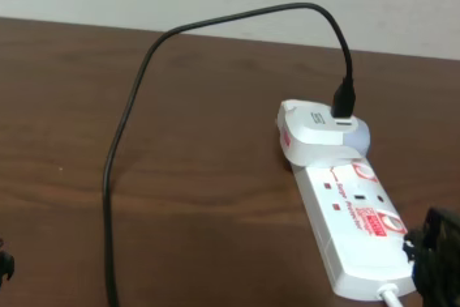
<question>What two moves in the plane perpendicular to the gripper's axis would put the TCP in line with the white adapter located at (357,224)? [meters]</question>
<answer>The gripper should go 0.114 meters right and 0.133 meters down.</answer>
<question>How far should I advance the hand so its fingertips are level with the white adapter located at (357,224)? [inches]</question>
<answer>6.4 inches from the fingertips.</answer>
